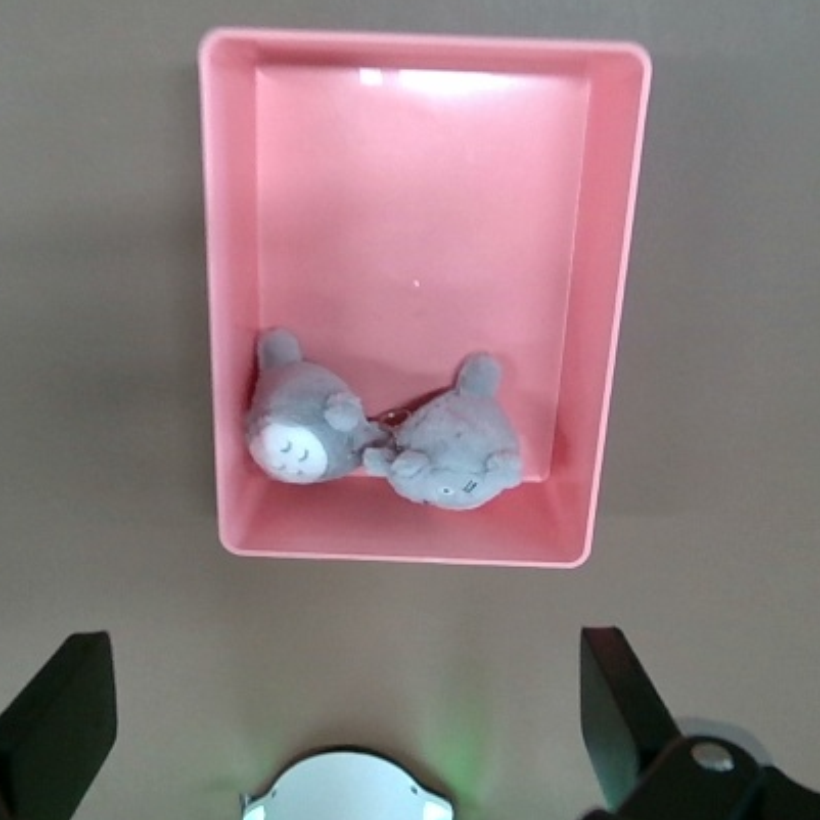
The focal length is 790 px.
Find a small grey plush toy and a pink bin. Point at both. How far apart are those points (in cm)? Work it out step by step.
Small grey plush toy: at (309, 432), depth ≈ 51.5 cm
Pink bin: at (420, 197), depth ≈ 53.8 cm
Offset in the image plane ≈ 17.3 cm
Depth offset = 53.8 - 51.5 = 2.3 cm
Total distance = sqrt(offset in the image plane^2 + depth offset^2) = sqrt(17.3^2 + 2.3^2) = 17.5 cm
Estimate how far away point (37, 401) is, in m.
0.591
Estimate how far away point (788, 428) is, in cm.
58.6
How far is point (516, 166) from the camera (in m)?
0.529
